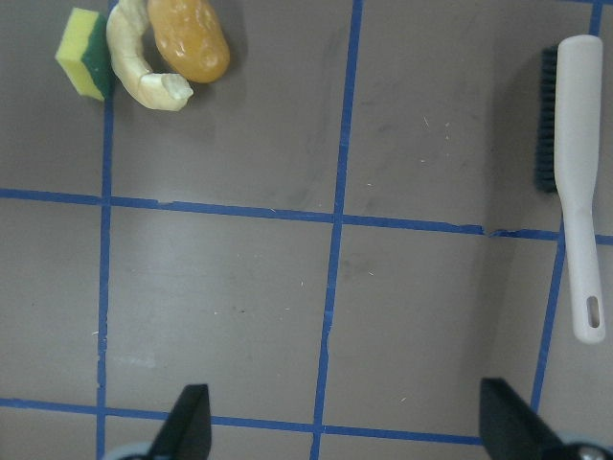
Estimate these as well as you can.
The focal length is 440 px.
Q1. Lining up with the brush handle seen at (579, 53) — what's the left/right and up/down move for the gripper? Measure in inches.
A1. 8.9 to the right / 7.5 up

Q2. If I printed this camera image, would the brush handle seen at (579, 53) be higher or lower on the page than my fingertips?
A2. higher

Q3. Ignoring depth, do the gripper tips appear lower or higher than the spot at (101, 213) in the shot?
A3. lower

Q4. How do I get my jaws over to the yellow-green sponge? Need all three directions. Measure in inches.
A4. 8.6 to the left / 7.5 up / 10.1 forward

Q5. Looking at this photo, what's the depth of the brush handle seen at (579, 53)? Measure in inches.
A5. 15.4

